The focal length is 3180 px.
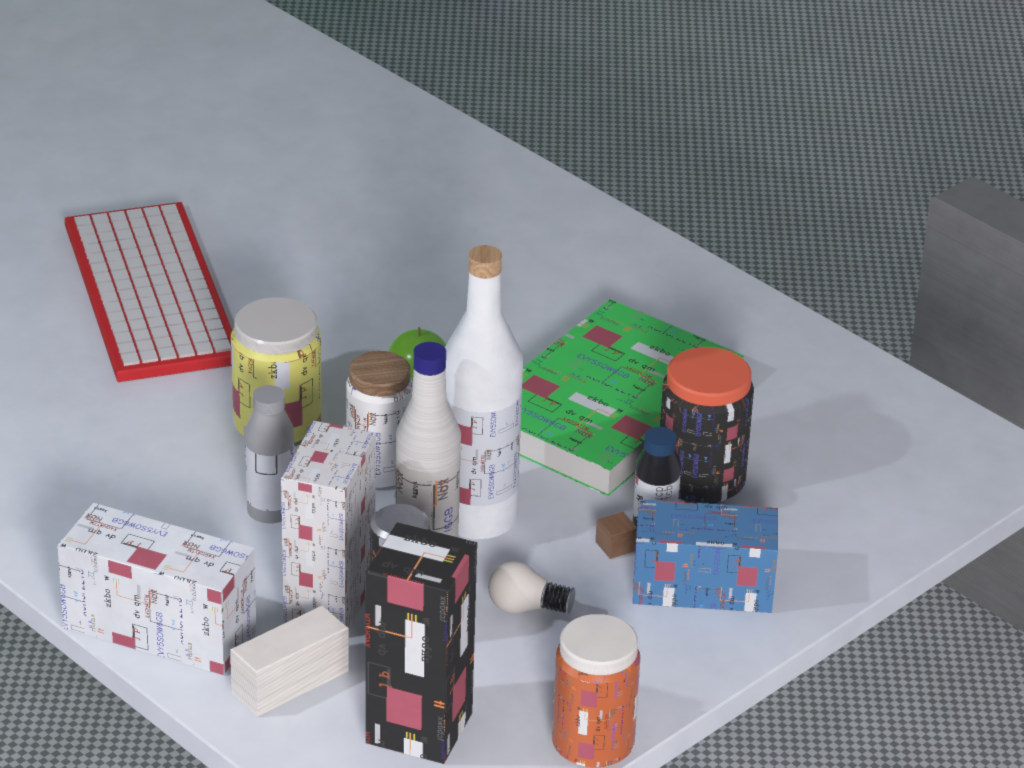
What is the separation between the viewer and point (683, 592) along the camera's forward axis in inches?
116.39

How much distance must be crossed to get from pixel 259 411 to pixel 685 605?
17.25 inches

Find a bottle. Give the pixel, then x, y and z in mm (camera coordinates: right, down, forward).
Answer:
(429, 444), at (-76, 55, 2919)

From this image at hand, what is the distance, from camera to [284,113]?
12.039 ft

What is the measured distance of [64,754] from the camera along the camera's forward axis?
13.576 feet

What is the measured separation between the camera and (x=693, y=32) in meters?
5.73

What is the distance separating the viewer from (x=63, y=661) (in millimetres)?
4287

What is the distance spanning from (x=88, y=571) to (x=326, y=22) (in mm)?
2975

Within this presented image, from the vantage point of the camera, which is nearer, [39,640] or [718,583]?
[718,583]

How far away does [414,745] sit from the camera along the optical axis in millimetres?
2783

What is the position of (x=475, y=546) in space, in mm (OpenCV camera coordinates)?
(-31, 139, 2722)

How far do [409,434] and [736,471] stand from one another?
0.35 metres

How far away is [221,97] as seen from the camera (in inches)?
145.45

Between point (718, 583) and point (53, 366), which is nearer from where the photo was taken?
point (718, 583)

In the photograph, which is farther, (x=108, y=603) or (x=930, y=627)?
(x=930, y=627)

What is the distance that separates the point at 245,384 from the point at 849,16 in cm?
290.0

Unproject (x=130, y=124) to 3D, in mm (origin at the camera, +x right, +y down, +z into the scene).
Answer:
(-436, -297, 3640)

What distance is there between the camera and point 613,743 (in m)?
2.77
